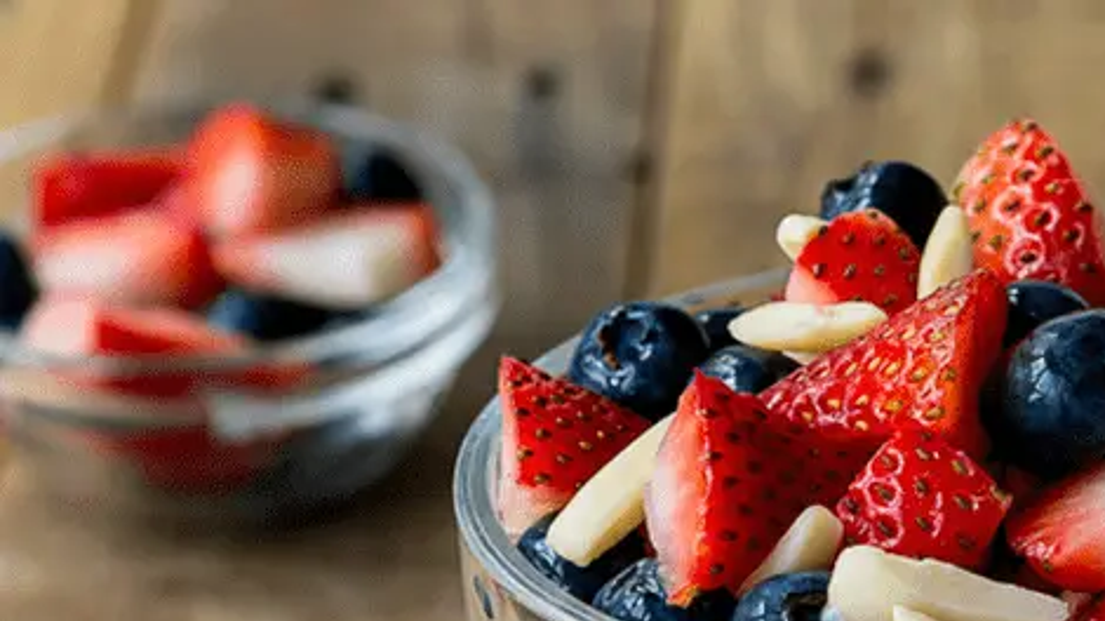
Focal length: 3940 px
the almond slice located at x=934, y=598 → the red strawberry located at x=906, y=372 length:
1 in
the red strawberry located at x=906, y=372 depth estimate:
13 in
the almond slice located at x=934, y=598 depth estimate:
12 in
